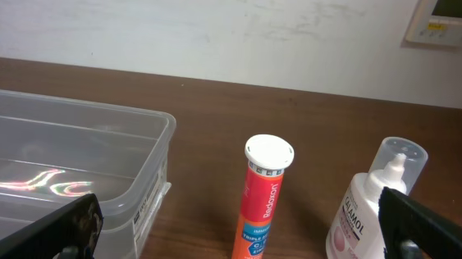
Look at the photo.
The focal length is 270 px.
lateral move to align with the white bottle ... 0.104 m right.
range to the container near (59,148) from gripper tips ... 0.306 m.
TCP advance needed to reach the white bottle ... 0.084 m.
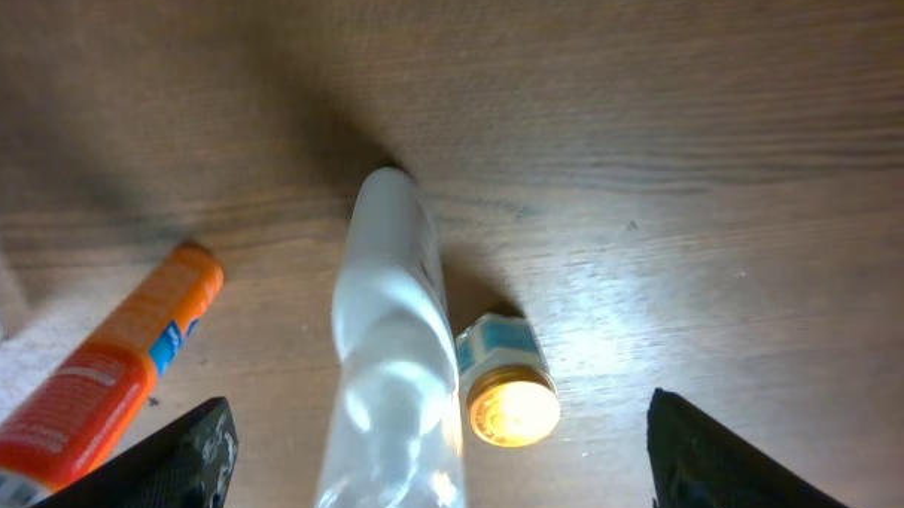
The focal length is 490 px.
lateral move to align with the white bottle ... 0.006 m left.
